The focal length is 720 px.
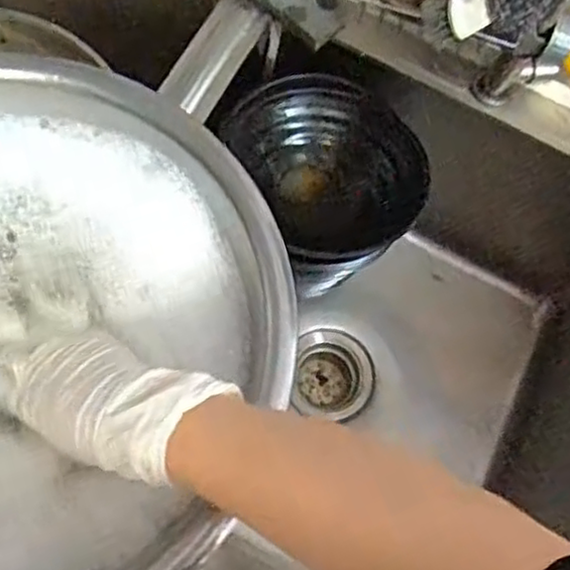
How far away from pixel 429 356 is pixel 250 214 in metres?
0.804

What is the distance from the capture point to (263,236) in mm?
486

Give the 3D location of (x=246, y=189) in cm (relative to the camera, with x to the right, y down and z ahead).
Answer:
(-2.7, -6.5, 49.1)

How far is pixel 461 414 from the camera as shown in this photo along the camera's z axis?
1.216 metres

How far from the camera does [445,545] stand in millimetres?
310

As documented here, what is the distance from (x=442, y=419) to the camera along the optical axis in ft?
4.028

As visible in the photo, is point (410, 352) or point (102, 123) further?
point (410, 352)

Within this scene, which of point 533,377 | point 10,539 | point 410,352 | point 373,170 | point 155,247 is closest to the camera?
point 10,539

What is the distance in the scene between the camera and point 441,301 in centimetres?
119.0

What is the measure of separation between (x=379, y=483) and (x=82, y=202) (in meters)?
0.306

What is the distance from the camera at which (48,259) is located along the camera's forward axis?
1.656 feet

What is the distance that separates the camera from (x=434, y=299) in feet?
3.926

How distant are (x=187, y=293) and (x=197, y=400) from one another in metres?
0.129

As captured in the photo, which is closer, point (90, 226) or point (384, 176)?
point (90, 226)

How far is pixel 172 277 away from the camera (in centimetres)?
50.4

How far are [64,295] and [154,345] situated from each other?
0.076 m

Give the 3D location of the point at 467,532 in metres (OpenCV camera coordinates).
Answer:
(0.076, 0.103, 0.307)

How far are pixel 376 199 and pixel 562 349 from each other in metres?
0.309

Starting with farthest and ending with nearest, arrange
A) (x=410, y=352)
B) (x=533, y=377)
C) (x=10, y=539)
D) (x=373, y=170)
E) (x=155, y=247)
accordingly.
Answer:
(x=410, y=352) > (x=533, y=377) > (x=373, y=170) > (x=155, y=247) > (x=10, y=539)

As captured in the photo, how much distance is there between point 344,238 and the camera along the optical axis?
2.384 ft

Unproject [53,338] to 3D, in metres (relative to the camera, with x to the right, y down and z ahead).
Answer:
(-0.156, 0.036, 0.484)

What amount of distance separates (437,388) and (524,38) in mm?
732

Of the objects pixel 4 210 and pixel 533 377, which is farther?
pixel 533 377
